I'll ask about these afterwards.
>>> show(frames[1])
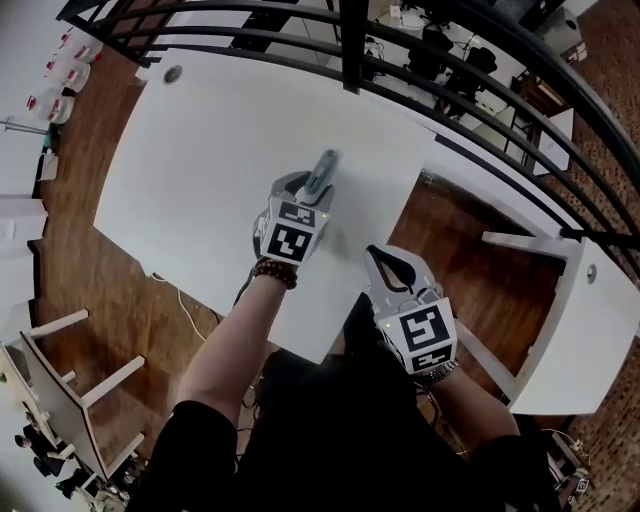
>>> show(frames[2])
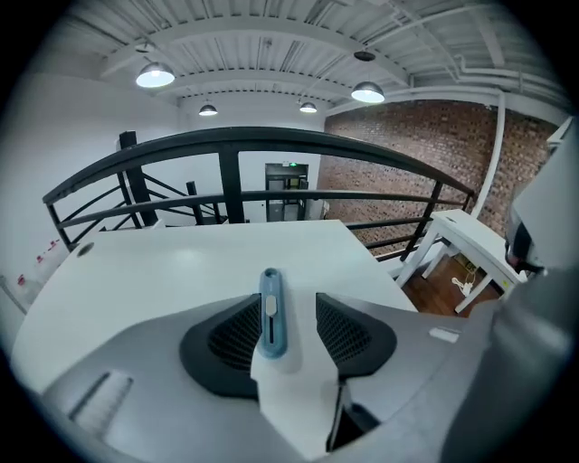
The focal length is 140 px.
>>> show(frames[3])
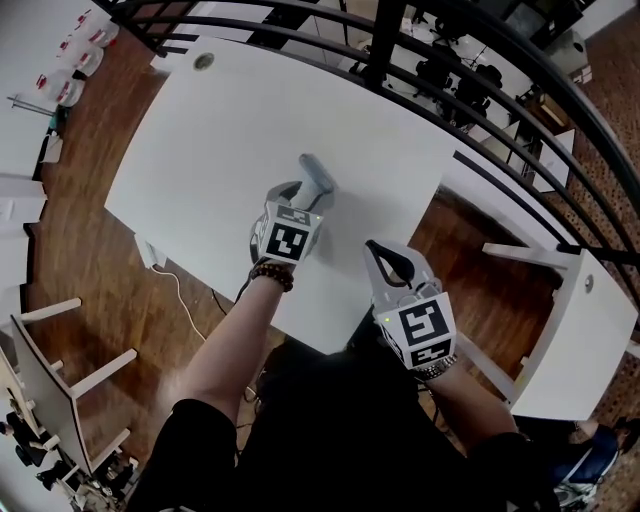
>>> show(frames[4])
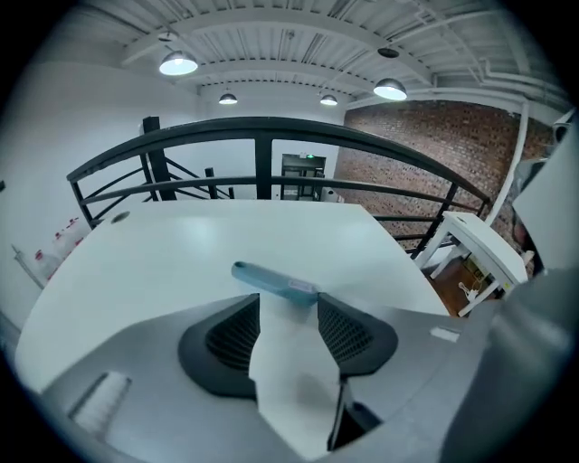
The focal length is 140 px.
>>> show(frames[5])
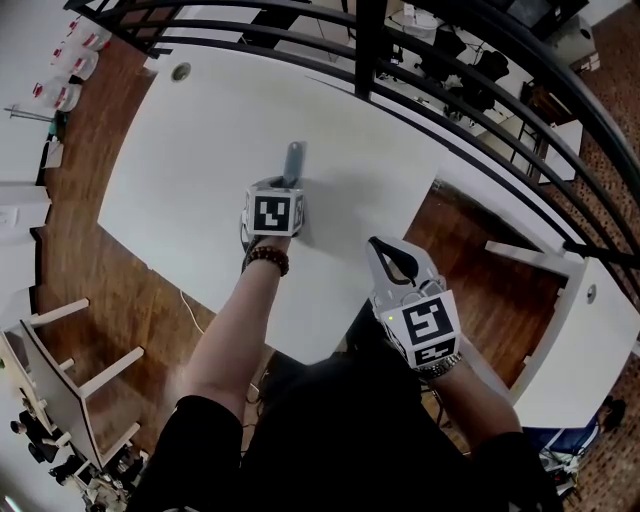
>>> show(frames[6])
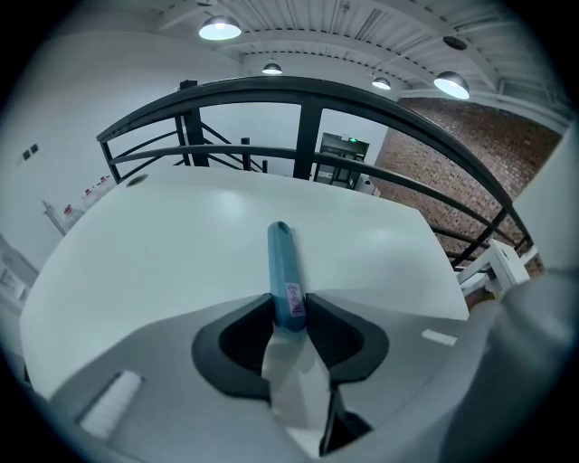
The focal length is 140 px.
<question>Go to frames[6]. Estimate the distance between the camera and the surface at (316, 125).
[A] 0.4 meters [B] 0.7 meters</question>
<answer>A</answer>
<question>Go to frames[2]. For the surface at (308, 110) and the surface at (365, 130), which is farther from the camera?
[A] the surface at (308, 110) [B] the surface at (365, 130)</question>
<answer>A</answer>
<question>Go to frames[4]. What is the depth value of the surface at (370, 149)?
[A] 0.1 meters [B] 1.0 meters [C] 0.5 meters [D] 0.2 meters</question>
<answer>C</answer>
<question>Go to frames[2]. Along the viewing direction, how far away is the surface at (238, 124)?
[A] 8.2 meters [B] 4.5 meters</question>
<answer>B</answer>
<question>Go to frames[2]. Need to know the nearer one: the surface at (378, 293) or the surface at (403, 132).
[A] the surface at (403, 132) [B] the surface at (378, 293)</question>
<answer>B</answer>
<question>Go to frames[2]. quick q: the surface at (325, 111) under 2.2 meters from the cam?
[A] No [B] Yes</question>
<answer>A</answer>
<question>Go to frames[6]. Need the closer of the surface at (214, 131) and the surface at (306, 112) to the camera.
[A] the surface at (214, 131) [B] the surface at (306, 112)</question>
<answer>B</answer>
